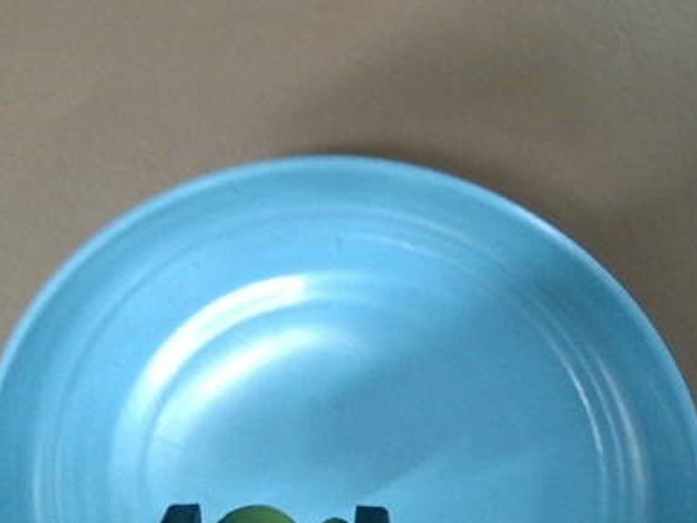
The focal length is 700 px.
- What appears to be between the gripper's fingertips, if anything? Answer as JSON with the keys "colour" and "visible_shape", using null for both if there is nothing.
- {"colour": "green", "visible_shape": "rounded"}
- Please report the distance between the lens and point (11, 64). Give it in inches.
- about 8.1 inches
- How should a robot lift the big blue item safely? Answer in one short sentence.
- Grip it firmly by the rim and keep it level.
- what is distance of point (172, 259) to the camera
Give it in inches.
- about 7.7 inches
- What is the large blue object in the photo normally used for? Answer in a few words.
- Serving or holding food
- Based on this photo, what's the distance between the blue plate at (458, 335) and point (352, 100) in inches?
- about 2.9 inches
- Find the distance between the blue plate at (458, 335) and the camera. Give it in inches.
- about 7.9 inches
